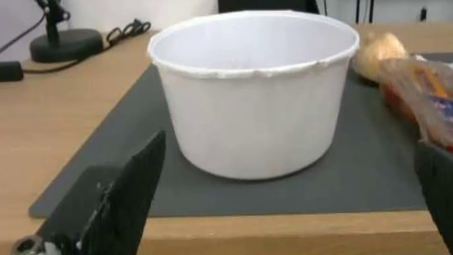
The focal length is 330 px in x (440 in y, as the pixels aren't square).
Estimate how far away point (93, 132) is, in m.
0.427
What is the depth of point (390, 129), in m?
0.409
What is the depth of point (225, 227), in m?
0.299
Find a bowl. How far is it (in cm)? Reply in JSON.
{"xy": [254, 90], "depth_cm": 28.5}
